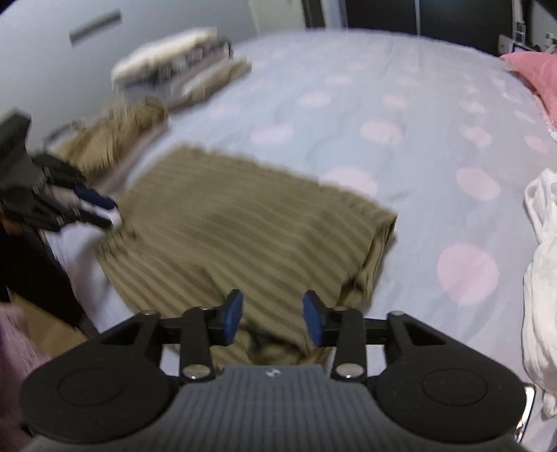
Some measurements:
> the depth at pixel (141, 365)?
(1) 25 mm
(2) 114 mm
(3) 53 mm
(3) 53 mm
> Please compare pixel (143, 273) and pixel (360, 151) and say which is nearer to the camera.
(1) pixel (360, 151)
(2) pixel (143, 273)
(2) pixel (143, 273)
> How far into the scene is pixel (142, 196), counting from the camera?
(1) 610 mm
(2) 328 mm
(2) 328 mm
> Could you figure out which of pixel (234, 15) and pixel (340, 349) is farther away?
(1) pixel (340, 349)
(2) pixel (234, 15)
(2) pixel (234, 15)
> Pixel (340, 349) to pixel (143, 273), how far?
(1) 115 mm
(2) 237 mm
(2) 237 mm
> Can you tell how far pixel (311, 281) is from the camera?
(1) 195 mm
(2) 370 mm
(1) 195 mm
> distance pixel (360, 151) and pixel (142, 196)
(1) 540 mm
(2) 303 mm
(2) 303 mm
